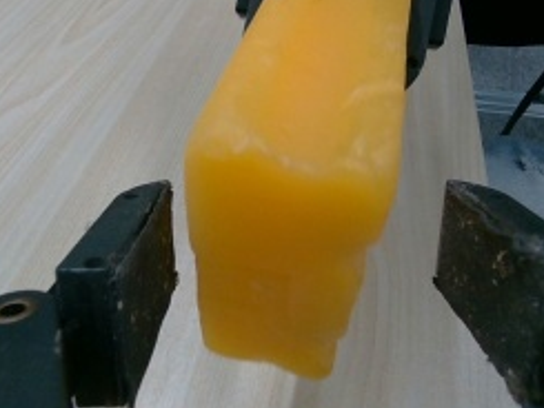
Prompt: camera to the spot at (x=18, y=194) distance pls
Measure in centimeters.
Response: 22 centimeters.

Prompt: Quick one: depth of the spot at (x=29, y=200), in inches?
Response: 9 inches.

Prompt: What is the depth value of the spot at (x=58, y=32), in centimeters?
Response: 31 centimeters.

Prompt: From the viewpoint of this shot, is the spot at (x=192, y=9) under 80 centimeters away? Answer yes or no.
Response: Yes.

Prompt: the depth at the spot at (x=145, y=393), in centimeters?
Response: 17 centimeters.

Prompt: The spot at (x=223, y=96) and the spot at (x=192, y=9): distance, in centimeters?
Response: 28 centimeters.

